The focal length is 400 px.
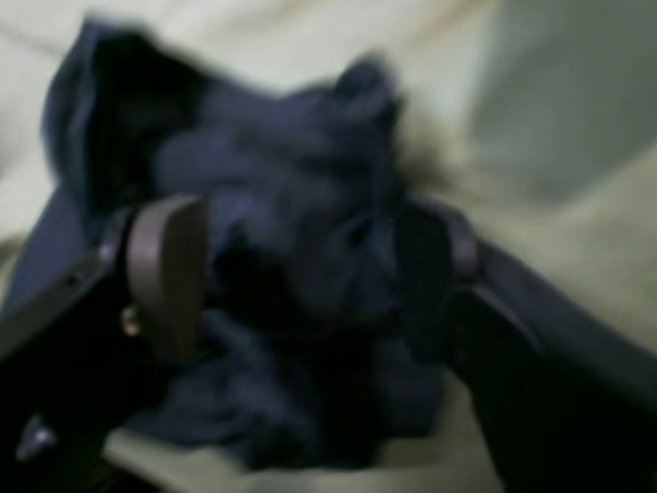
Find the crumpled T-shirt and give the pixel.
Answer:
[280,227]

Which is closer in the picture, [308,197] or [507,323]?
[507,323]

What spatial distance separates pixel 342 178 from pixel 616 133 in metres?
0.147

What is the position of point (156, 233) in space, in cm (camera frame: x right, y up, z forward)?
(-3.5, 0.3, 7.7)

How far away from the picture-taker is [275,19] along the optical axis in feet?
0.788

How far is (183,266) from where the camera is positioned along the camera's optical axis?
0.089 metres

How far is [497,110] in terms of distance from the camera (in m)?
0.222

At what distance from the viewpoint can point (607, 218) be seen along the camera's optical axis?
8.22 inches

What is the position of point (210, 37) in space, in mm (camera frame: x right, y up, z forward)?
(-73, 130, 240)

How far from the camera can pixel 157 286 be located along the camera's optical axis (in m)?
0.077

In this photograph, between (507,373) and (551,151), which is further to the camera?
(551,151)

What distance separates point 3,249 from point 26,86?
109 mm

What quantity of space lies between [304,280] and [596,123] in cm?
17.5

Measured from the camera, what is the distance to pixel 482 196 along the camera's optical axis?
8.43 inches

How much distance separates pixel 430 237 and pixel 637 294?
169 millimetres

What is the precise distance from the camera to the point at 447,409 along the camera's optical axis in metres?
0.198

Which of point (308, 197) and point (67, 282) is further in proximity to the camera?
point (308, 197)

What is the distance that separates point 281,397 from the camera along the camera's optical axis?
0.173 metres
